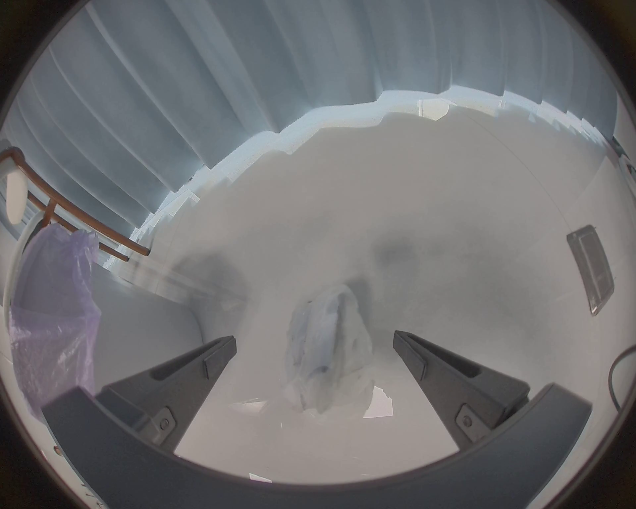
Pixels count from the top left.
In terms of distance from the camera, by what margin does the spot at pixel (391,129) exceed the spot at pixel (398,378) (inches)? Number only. 5.4
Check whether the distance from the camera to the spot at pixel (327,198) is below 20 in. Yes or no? yes
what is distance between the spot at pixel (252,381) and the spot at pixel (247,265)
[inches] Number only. 5.9
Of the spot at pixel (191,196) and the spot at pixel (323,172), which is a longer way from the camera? spot at pixel (191,196)
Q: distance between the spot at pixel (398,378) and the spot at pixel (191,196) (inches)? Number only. 24.8
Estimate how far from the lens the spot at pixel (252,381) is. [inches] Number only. 6.3
